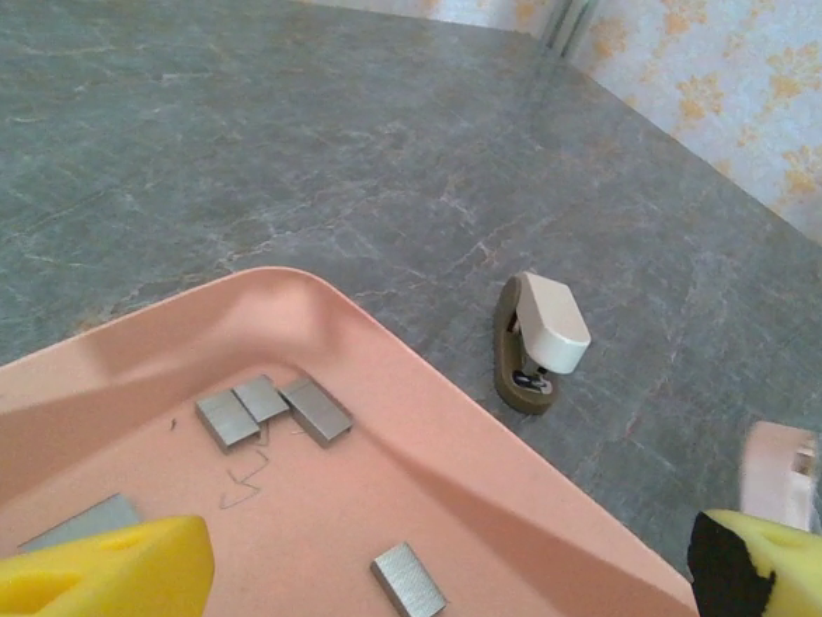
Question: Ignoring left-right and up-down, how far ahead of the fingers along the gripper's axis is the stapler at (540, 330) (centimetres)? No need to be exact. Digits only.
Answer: 13

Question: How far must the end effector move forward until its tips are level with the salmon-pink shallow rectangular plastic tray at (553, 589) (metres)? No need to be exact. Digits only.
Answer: 0.05

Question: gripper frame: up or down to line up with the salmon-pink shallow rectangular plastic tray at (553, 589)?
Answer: down

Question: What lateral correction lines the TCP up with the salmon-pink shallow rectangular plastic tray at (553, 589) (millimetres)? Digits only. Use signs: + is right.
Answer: 33

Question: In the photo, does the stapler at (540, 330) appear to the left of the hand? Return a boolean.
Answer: False

